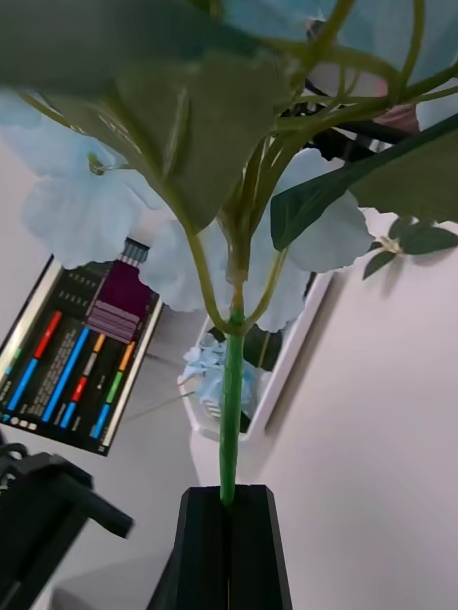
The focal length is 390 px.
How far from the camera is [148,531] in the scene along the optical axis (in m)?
2.626

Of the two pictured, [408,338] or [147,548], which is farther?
[147,548]

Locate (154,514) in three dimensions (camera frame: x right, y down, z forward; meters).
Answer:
(-0.499, 1.405, 2.616)

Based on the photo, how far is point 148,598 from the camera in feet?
8.951

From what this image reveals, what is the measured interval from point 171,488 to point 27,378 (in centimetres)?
130.3

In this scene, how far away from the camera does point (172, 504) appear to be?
104.06 inches

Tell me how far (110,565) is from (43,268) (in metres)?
2.009

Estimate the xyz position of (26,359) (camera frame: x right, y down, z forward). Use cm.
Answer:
(-97.9, 26.3, 187.0)

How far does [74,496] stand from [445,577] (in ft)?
0.994

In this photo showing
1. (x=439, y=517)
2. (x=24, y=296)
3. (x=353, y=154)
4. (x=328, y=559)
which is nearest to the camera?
(x=439, y=517)

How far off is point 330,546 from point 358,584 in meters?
0.054

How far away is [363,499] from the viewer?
43.0 cm

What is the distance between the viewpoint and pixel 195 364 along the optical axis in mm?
721

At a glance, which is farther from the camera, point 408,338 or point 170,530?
point 170,530

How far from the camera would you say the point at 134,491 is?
2530 mm

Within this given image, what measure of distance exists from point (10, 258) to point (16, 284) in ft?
0.458

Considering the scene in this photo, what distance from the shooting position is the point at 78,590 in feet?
8.334

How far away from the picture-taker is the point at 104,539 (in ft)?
8.302

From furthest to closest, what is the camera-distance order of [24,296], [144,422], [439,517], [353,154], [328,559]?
[144,422]
[24,296]
[353,154]
[328,559]
[439,517]

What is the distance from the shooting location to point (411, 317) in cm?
46.9

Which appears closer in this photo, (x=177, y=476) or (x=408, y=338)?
(x=408, y=338)

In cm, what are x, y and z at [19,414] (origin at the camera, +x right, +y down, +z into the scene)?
(-96.8, 50.6, 178.5)

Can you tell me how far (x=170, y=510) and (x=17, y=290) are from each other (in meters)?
1.749
